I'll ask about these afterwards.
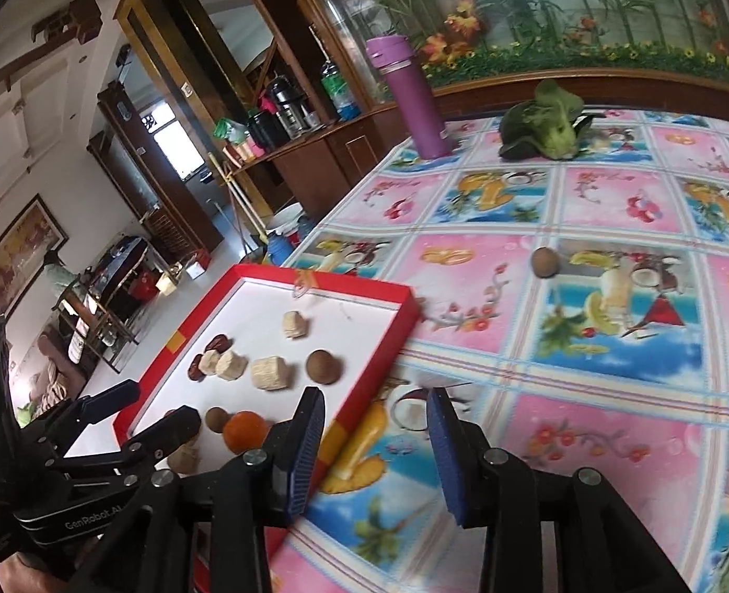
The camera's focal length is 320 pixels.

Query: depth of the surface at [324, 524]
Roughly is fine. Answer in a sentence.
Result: The camera is separated from the surface at [324, 524] by 0.16 meters.
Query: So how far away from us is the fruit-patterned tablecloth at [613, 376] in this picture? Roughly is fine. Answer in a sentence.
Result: The camera's distance to the fruit-patterned tablecloth at [613, 376] comes out to 0.14 meters.
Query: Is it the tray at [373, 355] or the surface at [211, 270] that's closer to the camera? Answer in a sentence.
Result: Comparing how far the tray at [373, 355] and the surface at [211, 270] are from the camera, the nearer is the tray at [373, 355].
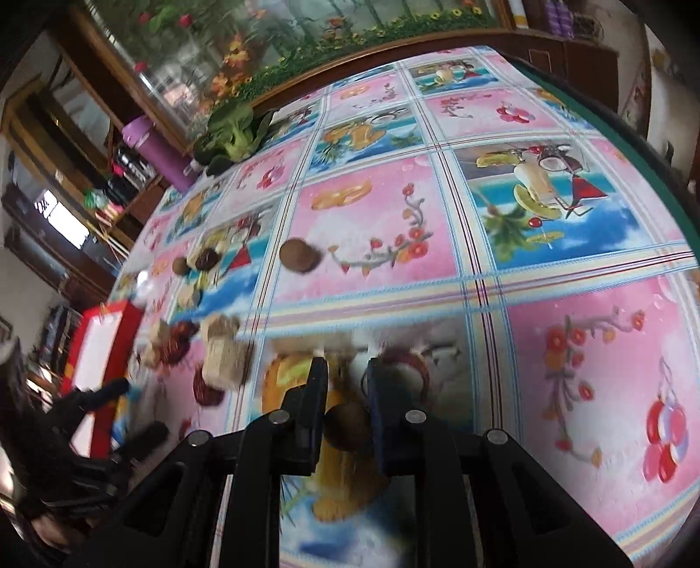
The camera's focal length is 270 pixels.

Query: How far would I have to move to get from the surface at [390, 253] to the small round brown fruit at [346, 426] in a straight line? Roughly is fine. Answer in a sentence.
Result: Taking depth into account, the surface at [390, 253] and the small round brown fruit at [346, 426] are 0.10 meters apart.
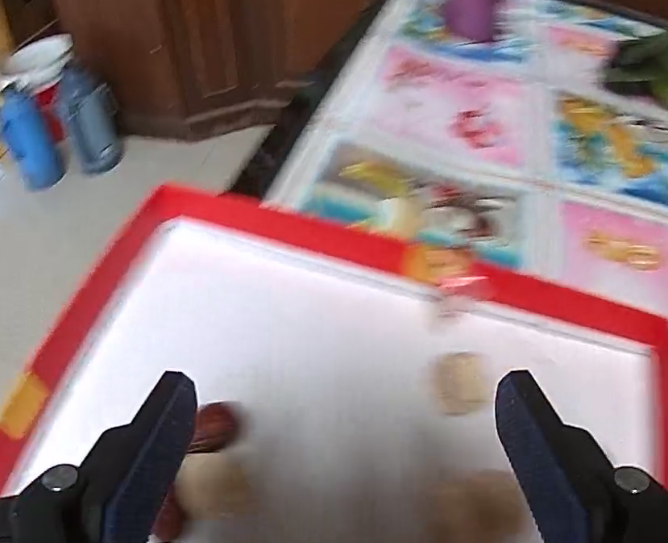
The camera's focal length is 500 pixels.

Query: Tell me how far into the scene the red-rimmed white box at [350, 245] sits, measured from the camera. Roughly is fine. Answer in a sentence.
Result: The red-rimmed white box at [350, 245] sits 0.22 meters from the camera.
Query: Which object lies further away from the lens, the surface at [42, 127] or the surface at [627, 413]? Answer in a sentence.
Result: Measured from the camera, the farther of the surface at [42, 127] and the surface at [627, 413] is the surface at [42, 127].
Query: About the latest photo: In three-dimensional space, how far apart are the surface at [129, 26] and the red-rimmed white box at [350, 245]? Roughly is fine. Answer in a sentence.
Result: The distance from the surface at [129, 26] to the red-rimmed white box at [350, 245] is 1.36 meters.
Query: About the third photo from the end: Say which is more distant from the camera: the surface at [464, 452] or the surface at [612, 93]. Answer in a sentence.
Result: When the surface at [464, 452] and the surface at [612, 93] are compared by camera distance, the farther is the surface at [612, 93].
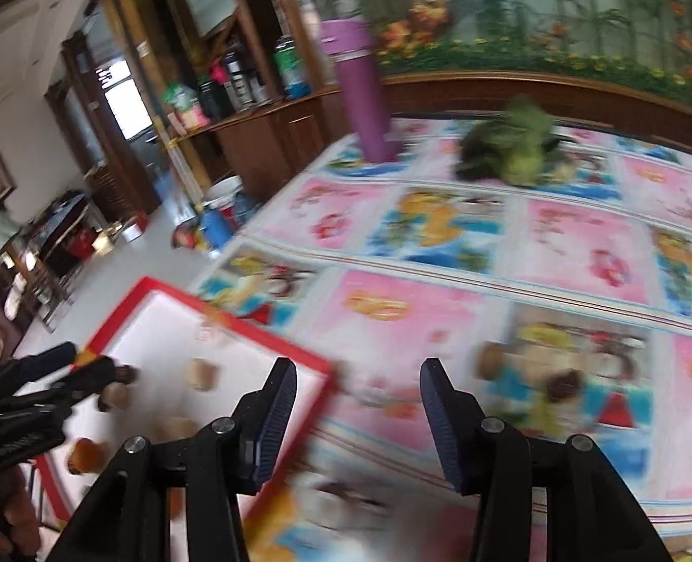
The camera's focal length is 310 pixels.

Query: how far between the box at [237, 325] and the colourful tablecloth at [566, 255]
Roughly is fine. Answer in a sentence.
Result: The 3D distance between the box at [237, 325] and the colourful tablecloth at [566, 255] comes to 0.28 meters.
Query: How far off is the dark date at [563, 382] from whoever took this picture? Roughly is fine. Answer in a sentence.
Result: The distance between the lens and the dark date at [563, 382] is 0.16 meters.
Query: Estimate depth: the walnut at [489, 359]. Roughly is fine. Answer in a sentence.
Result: Relative to the camera, the walnut at [489, 359] sits at a depth of 0.17 meters.
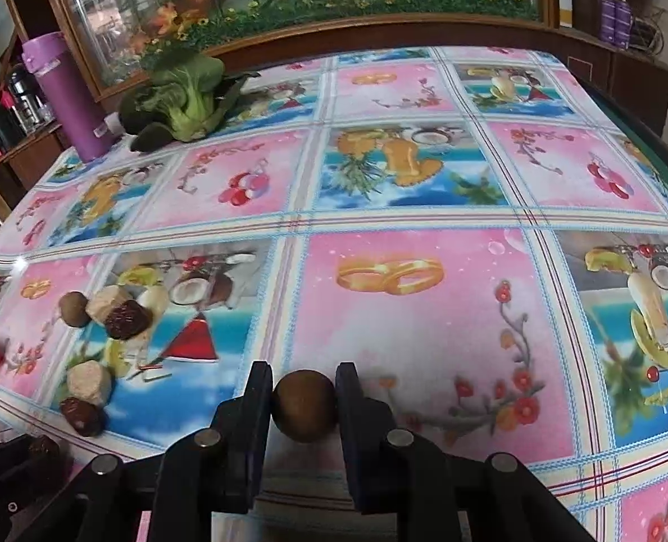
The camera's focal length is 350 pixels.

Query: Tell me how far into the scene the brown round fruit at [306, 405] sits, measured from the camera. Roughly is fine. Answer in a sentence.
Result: In this image, the depth of the brown round fruit at [306, 405] is roughly 0.11 meters.
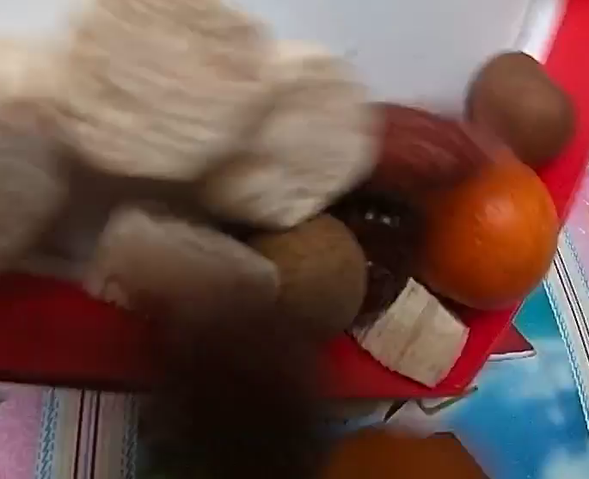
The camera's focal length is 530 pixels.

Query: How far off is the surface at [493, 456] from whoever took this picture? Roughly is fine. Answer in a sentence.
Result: The distance from the camera to the surface at [493, 456] is 0.12 meters.
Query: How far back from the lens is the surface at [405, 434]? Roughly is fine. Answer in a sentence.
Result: The surface at [405, 434] sits 0.12 meters from the camera.
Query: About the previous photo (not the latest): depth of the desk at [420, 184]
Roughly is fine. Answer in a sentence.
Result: From the lens, the desk at [420, 184] is about 0.22 meters away.
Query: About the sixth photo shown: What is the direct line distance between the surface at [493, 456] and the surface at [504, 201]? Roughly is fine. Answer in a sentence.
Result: The actual distance between the surface at [493, 456] and the surface at [504, 201] is close to 0.07 meters.
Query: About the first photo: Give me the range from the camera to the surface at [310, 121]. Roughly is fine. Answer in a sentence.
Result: The camera sees the surface at [310, 121] at a depth of 1.52 meters.
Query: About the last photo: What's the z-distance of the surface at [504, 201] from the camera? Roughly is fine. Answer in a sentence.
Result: The surface at [504, 201] lies at roughly 0.08 meters from the camera.
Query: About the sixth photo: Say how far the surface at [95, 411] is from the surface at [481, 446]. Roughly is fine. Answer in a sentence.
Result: Measured in 3D, the distance from the surface at [95, 411] to the surface at [481, 446] is 0.09 meters.
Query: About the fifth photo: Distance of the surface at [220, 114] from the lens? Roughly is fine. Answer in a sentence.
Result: The surface at [220, 114] sits 0.34 meters from the camera.
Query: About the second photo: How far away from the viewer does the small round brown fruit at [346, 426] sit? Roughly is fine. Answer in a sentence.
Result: The distance from the camera to the small round brown fruit at [346, 426] is 0.10 meters.
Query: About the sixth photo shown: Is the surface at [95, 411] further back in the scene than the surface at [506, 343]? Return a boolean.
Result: false
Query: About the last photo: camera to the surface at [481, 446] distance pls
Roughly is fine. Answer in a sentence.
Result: The camera depth at the surface at [481, 446] is 0.12 meters.
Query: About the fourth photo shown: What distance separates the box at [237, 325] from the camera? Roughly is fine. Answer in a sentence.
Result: Relative to the camera, the box at [237, 325] sits at a depth of 0.24 meters.
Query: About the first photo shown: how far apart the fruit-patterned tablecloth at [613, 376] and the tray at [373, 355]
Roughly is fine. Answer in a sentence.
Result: The distance from the fruit-patterned tablecloth at [613, 376] to the tray at [373, 355] is 0.15 meters.
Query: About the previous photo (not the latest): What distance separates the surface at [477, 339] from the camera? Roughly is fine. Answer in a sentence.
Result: The picture puts the surface at [477, 339] at a depth of 0.14 meters.
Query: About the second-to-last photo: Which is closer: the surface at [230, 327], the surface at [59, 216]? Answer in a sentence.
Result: Checking the surface at [230, 327] against the surface at [59, 216], the one with less depth is the surface at [230, 327].
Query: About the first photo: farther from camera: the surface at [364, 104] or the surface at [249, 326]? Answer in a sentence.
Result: Between the surface at [364, 104] and the surface at [249, 326], the one lying at greater depth is the surface at [364, 104].
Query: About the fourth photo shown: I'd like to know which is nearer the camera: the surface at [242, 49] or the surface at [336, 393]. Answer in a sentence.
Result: Of the surface at [242, 49] and the surface at [336, 393], the camera is closer to the surface at [336, 393].
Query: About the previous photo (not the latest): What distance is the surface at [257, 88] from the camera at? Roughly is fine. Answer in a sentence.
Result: The distance from the camera to the surface at [257, 88] is 0.40 meters.
